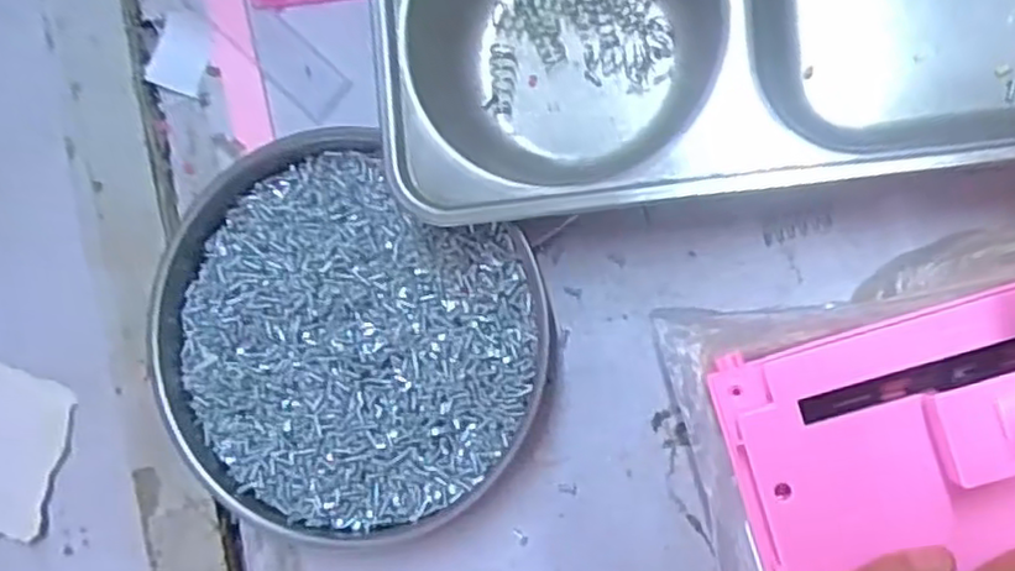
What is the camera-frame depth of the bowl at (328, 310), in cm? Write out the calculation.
Edges: (351, 126), (351, 547)
Physical size across the line of sight ≈ 14.6 cm
Apparent size = 547 − 126 = 421 px
Focal length ≈ 830 px
Depth = focal length × physical size / apparent size = 830 × 14.6 / 421 = 28.8 cm
